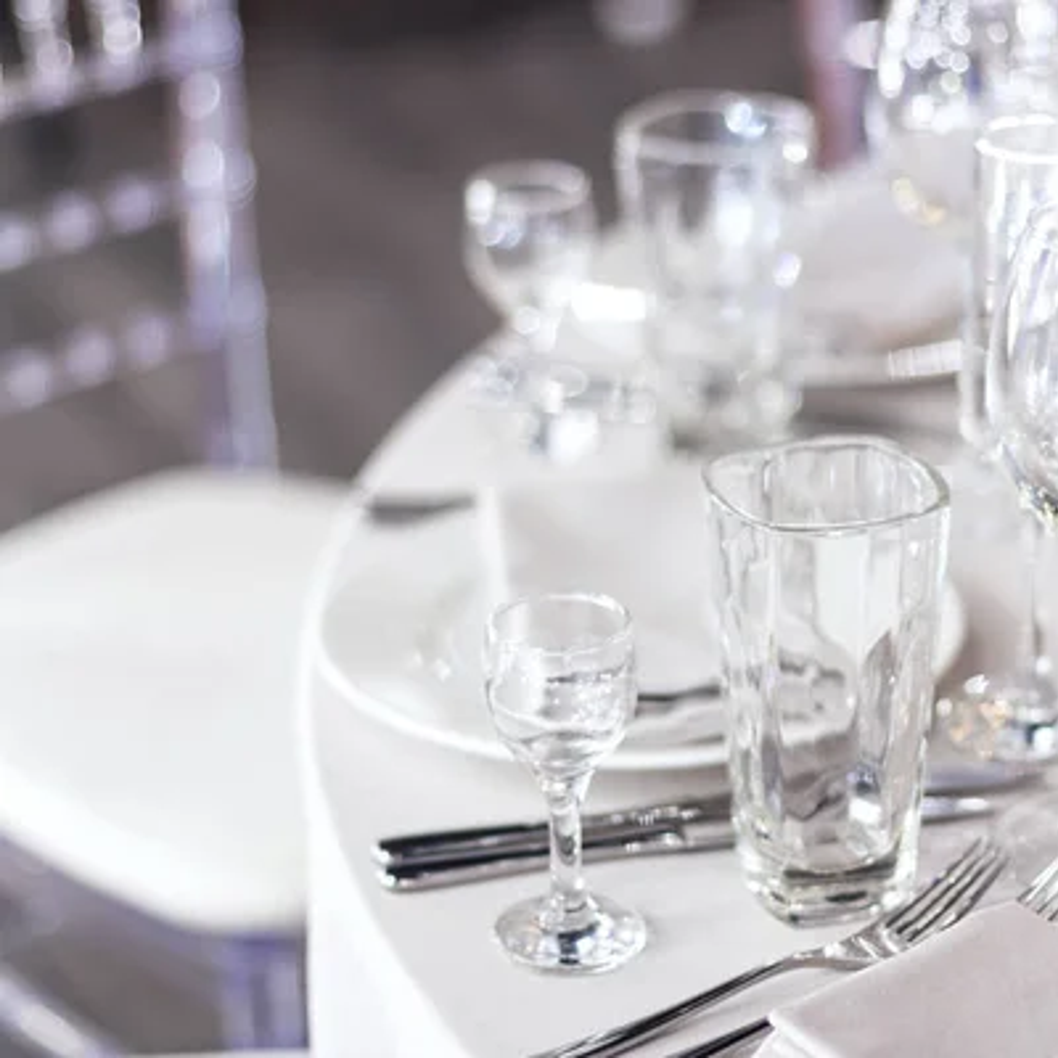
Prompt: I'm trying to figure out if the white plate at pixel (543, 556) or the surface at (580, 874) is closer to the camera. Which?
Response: The surface at (580, 874).

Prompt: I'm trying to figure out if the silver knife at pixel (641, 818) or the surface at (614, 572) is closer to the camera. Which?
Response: The silver knife at pixel (641, 818).

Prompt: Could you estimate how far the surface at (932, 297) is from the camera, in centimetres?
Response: 152 cm.

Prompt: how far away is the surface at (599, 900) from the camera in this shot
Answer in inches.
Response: 42 in.

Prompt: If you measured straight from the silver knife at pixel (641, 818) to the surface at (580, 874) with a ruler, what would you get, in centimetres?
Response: 4 cm.

